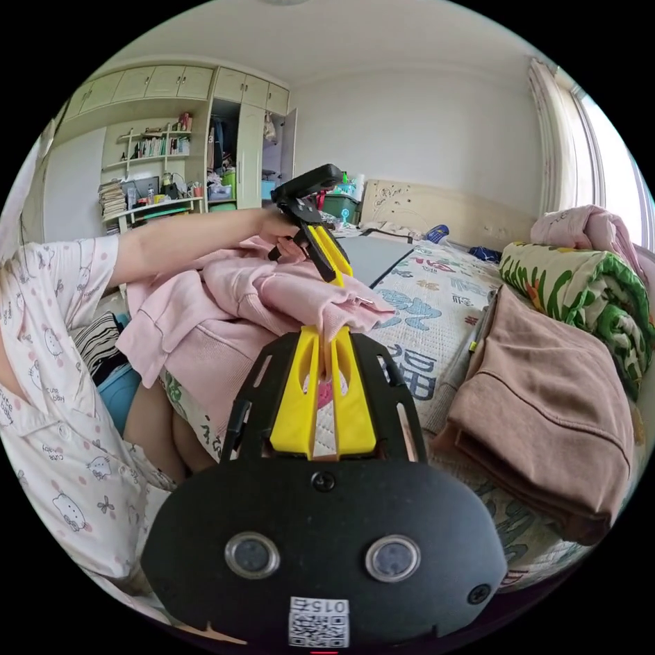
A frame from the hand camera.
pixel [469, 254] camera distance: 1.85 m
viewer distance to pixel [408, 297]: 0.54 m
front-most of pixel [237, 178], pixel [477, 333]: pixel [477, 333]
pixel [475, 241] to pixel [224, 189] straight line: 3.90 m
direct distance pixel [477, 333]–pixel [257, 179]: 4.03 m
